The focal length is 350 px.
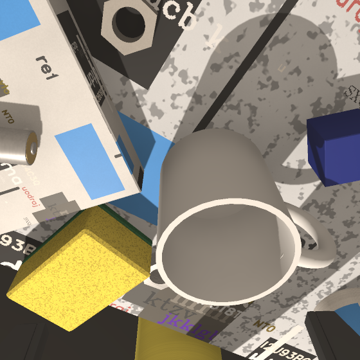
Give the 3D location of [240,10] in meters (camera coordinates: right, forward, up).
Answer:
(0.032, 0.182, 0.089)

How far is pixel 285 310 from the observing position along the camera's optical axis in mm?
310

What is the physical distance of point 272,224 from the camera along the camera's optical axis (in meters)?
0.204

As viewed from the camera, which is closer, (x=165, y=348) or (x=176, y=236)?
(x=176, y=236)

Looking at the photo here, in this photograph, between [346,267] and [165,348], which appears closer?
[346,267]

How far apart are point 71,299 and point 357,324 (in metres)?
0.215

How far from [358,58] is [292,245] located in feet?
0.369

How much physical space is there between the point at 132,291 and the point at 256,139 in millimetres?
165

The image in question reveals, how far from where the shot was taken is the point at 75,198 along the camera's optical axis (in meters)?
0.209

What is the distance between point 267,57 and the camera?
19.5cm

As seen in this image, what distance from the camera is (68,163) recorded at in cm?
19.6

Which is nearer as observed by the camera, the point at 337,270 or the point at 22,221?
the point at 22,221

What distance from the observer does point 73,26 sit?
6.96 inches

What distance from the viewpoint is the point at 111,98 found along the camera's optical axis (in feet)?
0.668

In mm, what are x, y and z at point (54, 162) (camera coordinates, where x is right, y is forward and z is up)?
(-70, 196, 10)

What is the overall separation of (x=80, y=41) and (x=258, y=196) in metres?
0.120

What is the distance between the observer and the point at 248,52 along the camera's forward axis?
193 millimetres
